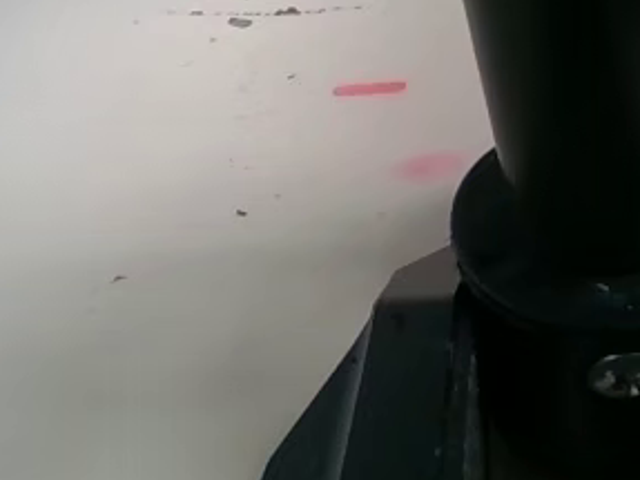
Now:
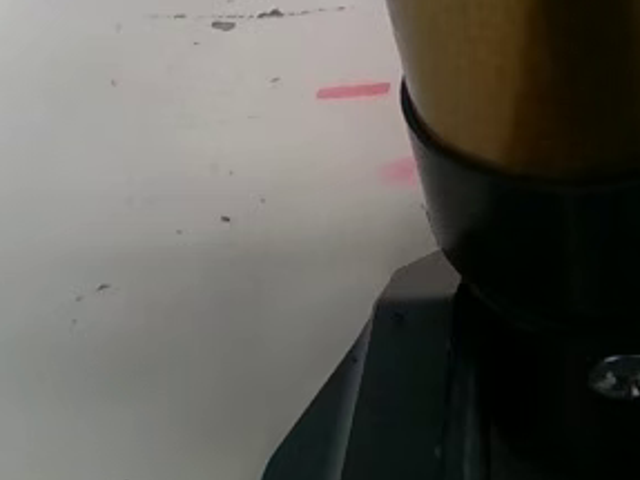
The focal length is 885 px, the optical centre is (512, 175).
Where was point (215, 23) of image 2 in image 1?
[232, 20]
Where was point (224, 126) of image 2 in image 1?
[239, 121]
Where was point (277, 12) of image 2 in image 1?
[294, 10]
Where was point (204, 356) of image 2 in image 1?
[217, 348]
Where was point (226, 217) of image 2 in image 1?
[242, 211]
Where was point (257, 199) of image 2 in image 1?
[271, 194]
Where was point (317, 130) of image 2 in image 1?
[332, 126]
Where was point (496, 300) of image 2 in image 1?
on the gripper
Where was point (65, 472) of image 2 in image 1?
[78, 460]
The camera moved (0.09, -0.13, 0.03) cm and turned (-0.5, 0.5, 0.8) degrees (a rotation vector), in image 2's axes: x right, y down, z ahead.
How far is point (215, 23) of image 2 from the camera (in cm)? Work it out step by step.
Same point in image 1: (232, 20)
Lens distortion: small
Corrected for the turn = (232, 20) rotated by (0.5, -0.5, -0.8) degrees = (221, 16)
Shift in y = 16 − 23 = -7 px, too small to triangulate
Depth by eye ≈ 14.1 cm
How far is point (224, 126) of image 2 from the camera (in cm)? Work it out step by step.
Same point in image 1: (239, 121)
Lens distortion: small
Corrected for the turn = (239, 121) rotated by (0.5, -0.5, -0.8) degrees = (230, 117)
Shift in y = 117 − 126 = -9 px, too small to triangulate
Depth by eye ≈ 12.6 cm
